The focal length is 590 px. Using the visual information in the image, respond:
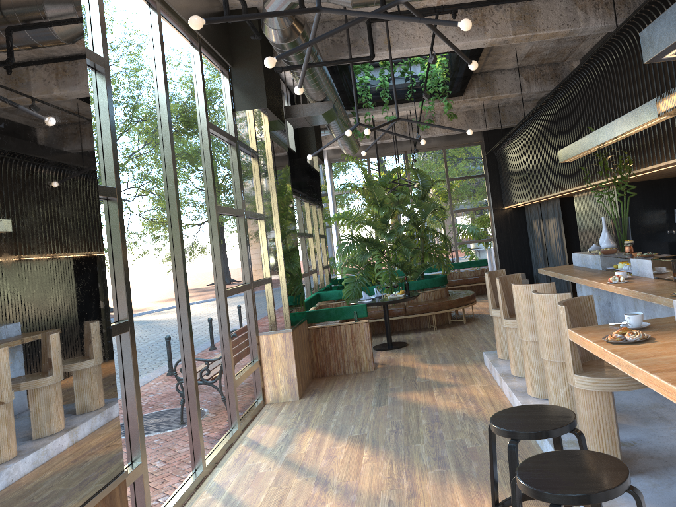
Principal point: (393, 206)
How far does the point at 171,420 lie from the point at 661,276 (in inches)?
152

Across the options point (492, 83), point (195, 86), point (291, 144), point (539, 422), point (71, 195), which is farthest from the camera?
point (492, 83)

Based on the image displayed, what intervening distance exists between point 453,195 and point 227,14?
35.6 feet

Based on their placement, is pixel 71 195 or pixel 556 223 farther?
pixel 556 223

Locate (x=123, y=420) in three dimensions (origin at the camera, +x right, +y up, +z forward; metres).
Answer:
(-1.60, -1.26, 3.47)

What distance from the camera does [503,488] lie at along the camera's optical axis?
3684 mm

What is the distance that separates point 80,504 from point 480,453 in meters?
2.85

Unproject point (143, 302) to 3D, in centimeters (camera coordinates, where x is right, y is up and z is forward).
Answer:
(-167, -64, 392)

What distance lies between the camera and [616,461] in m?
2.22

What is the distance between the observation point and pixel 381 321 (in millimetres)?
10333

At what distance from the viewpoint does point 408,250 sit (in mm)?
10412

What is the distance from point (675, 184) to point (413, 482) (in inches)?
249

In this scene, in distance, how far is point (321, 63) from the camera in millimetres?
5377

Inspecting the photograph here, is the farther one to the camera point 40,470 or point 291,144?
point 291,144

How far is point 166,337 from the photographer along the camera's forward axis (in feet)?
13.8

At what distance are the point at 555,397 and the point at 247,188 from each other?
3988mm

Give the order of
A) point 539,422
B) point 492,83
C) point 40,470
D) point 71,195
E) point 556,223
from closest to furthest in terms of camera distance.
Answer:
point 40,470
point 71,195
point 539,422
point 492,83
point 556,223

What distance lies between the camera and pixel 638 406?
4469mm

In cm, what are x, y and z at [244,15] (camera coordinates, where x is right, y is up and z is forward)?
(-68, 86, 265)

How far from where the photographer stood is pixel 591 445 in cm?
344

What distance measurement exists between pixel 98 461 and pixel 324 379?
508 centimetres

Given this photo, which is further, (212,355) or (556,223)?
(556,223)

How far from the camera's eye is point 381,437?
491 cm
